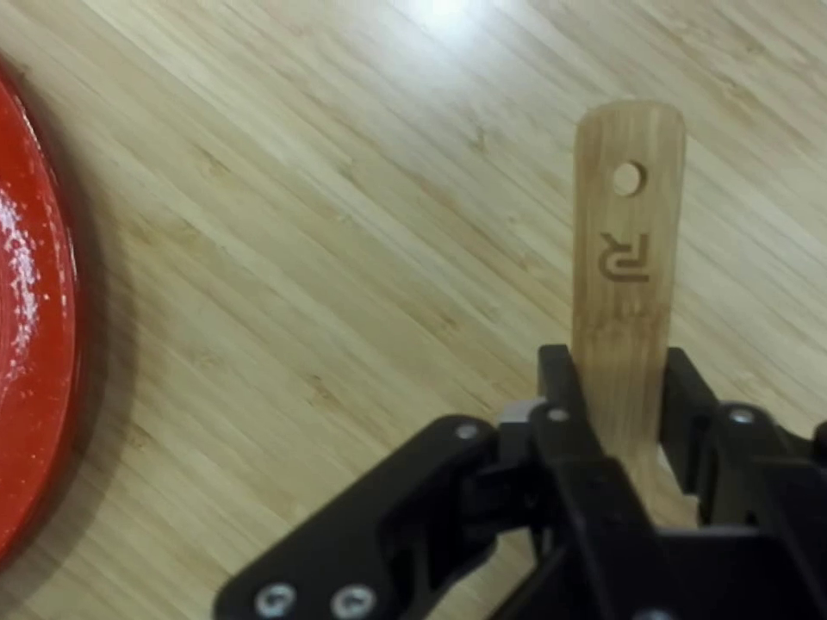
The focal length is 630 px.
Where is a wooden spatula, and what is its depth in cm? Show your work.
Position in the image: (628, 149)
Edges: (573, 300), (669, 308)
Span in the image = √((669 − 573)² + (308 − 300)²) = 96 px
Physical span ≈ 2.2 cm
Depth = focal length × physical span / span in the image = 630 × 2.2 / 96 = 14.4 cm
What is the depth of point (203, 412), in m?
0.228
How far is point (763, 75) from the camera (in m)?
0.205
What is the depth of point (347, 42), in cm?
21.5
